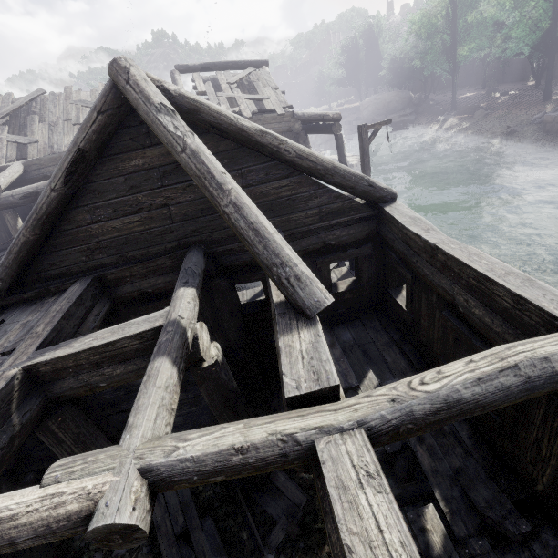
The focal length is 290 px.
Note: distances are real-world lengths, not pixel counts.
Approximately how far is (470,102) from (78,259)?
43.1m

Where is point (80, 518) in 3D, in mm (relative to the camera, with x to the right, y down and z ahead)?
(-1452, 1750, 2166)

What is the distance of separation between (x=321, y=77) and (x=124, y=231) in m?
66.7

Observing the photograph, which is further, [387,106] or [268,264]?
[387,106]

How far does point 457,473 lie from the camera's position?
14.7ft

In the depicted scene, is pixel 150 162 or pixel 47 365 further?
pixel 150 162

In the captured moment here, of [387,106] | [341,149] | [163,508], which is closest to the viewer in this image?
[163,508]

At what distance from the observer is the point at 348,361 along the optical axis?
6712 millimetres

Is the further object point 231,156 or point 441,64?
point 441,64

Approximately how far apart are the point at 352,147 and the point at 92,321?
40781mm

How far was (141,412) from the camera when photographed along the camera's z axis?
2.72 m

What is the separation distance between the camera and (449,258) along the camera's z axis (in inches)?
162

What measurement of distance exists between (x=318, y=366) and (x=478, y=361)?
1.32 meters

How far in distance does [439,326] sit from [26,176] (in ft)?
49.7

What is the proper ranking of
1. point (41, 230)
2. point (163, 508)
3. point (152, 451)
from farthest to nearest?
point (163, 508)
point (41, 230)
point (152, 451)

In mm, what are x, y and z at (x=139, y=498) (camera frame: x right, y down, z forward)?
(-1030, 1612, 2176)

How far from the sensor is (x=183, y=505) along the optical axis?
228 inches

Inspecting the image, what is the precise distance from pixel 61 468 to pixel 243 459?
1505 mm

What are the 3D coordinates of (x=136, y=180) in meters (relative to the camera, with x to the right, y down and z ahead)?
(-2.64, -1.83, 5.37)

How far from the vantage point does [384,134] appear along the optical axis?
3812cm

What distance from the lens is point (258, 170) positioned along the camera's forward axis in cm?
551

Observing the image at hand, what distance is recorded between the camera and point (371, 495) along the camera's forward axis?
6.18 feet

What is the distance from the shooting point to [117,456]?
2.40 meters
